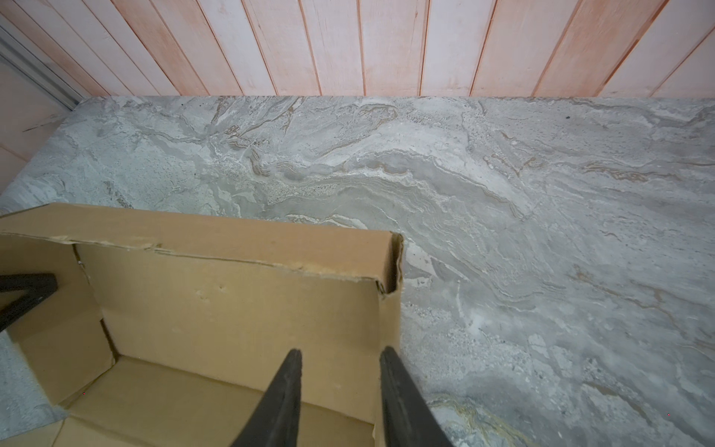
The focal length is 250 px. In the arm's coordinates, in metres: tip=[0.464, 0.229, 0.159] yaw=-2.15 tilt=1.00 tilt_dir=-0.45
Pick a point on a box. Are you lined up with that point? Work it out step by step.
Box: pixel (167, 328)
Spot straight below the gripper: (364, 365)
Offset right in the image ≈ -0.173 m
Offset up in the image ≈ 0.029 m
Image right, in the arm's axes = (cos(yaw), sin(yaw)) = (cos(-2.15), sin(-2.15)) = (-0.547, -0.837)
Image up, in the arm's axes = (-sin(yaw), cos(yaw)) = (0.837, -0.547)
Move = offset right · image right + offset up · image up = -0.173 · (-0.547, -0.837) + 0.029 · (0.837, -0.547) = (0.119, 0.129) m
Goal = tip + move = (0.464, 0.229) + (0.119, 0.129) = (0.583, 0.358) m
Distance to move = √(0.119² + 0.129²) = 0.176 m
Lined up (within 0.02 m)? 0.176 ≥ 0.02, so no
